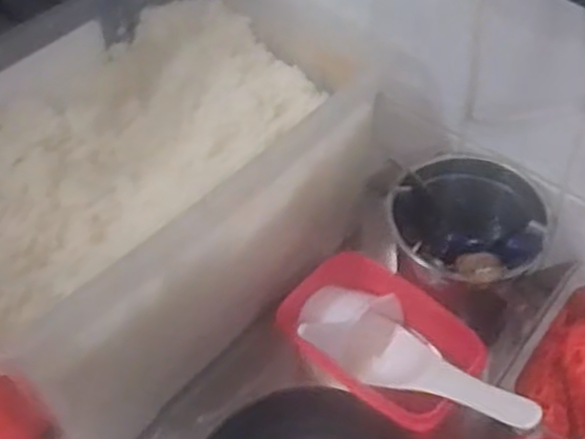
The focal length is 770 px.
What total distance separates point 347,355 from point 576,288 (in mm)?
214

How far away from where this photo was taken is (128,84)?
0.755m

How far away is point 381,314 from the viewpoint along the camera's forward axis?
680mm

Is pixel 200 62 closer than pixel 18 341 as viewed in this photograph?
No

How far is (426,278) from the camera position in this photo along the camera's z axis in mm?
661

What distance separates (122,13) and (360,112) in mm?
272

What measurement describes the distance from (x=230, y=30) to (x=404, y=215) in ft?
0.829

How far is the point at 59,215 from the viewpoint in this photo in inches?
26.99

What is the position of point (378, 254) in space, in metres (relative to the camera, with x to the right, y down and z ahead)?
(0.096, 0.038, 0.863)

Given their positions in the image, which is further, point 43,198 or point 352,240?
point 352,240

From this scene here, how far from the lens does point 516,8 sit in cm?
58.7

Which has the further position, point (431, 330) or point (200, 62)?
point (200, 62)

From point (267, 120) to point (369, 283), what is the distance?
190 mm

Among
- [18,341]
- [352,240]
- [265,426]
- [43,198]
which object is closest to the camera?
[18,341]

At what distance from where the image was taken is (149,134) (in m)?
0.733

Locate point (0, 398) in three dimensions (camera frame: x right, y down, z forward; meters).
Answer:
(-0.235, 0.143, 0.645)

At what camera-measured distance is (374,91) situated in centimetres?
68.9

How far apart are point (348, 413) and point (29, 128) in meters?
0.371

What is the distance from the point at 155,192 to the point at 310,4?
0.736ft

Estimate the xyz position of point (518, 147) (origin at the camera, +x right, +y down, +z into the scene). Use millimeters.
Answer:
(199, -63, 672)

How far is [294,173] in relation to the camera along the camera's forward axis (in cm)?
60.8

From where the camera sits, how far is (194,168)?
2.337 feet

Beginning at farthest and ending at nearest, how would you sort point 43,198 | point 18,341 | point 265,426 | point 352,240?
point 352,240, point 43,198, point 265,426, point 18,341
